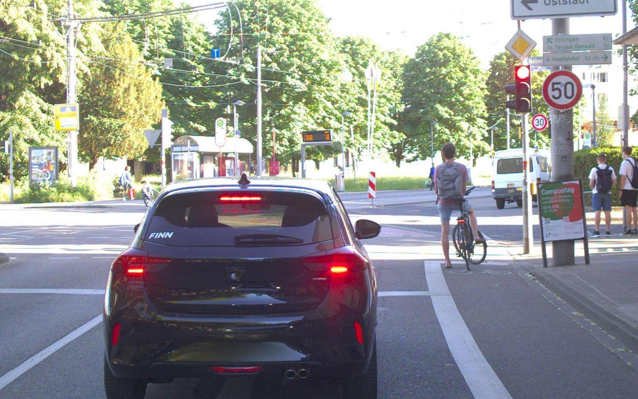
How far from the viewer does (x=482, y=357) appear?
958cm

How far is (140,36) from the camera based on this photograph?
65.5m

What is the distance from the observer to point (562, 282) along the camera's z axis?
14.7 meters

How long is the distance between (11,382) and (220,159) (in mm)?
54597

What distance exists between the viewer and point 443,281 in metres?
15.9

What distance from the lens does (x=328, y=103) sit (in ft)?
253

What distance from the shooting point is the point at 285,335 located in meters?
6.88

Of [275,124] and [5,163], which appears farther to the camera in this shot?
[275,124]

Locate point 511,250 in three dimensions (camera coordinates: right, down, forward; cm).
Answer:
(354, 93, 2198)

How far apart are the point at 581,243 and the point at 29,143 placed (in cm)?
4114

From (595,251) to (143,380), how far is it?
1525 centimetres

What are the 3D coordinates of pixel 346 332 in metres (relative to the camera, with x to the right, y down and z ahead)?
(0.16, 0.79, 7.10)

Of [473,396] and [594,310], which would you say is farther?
[594,310]

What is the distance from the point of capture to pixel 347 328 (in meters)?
6.96

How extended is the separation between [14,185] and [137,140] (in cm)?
736

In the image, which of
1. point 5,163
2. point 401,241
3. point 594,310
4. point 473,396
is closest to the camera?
point 473,396

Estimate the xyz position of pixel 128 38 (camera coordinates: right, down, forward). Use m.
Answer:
(-10.19, -8.56, 63.77)

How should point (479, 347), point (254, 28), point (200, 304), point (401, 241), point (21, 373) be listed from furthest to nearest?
point (254, 28) → point (401, 241) → point (479, 347) → point (21, 373) → point (200, 304)

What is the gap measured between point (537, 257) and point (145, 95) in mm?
44903

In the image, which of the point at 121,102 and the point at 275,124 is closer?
the point at 121,102

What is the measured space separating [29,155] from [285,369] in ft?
178

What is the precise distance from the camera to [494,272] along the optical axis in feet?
57.0

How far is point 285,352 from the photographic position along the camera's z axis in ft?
22.7
